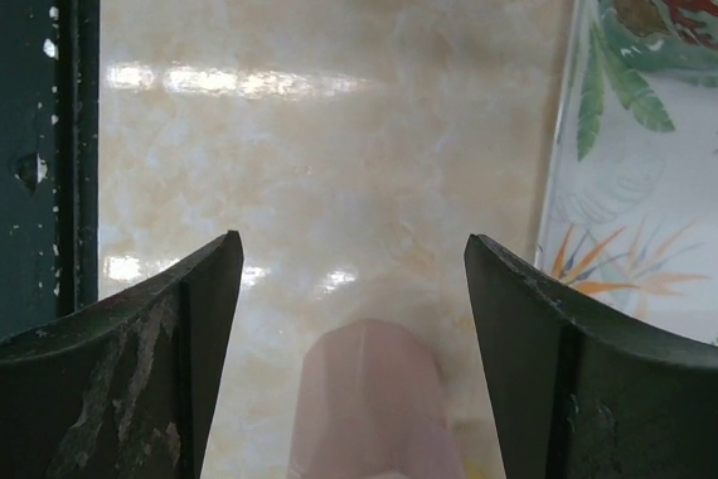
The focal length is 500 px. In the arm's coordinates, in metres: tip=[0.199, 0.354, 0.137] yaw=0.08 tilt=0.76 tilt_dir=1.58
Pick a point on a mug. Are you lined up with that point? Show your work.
Mug: at (684, 5)
Spot straight below the gripper: (341, 192)
Gap right in the picture ≈ 0.128 m
Gap up in the picture ≈ 0.082 m
Picture right, in the arm's axes = (cos(yaw), sin(yaw)) = (cos(0.08), sin(0.08)) = (0.997, 0.080)
Picture up, in the arm's axes = (-sin(yaw), cos(yaw)) = (-0.080, 0.997)
Move = gap right * picture right + gap up * picture up = 0.128 * (0.997, 0.080) + 0.082 * (-0.080, 0.997) = (0.121, 0.092) m
Target = tip + move = (0.199, 0.354) + (0.121, 0.092) = (0.320, 0.446) m
Length of the move = sqrt(0.121^2 + 0.092^2) = 0.152 m
Lined up (within 0.02 m)? 0.152 >= 0.02, so no
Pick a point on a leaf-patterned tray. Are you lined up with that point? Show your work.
Leaf-patterned tray: at (656, 223)
Spot straight below the gripper: (341, 192)
Gap right in the picture ≈ 0.176 m
Gap up in the picture ≈ -0.017 m
Picture right, in the arm's axes = (cos(yaw), sin(yaw)) = (cos(0.08), sin(0.08)) = (0.997, 0.080)
Picture up, in the arm's axes = (-sin(yaw), cos(yaw)) = (-0.080, 0.997)
Move = gap right * picture right + gap up * picture up = 0.176 * (0.997, 0.080) + (-0.017) * (-0.080, 0.997) = (0.177, -0.003) m
Target = tip + move = (0.199, 0.354) + (0.177, -0.003) = (0.376, 0.351) m
Length of the move = sqrt(0.177^2 + (-0.003)^2) = 0.177 m
Lined up (within 0.02 m)? 0.177 >= 0.02, so no
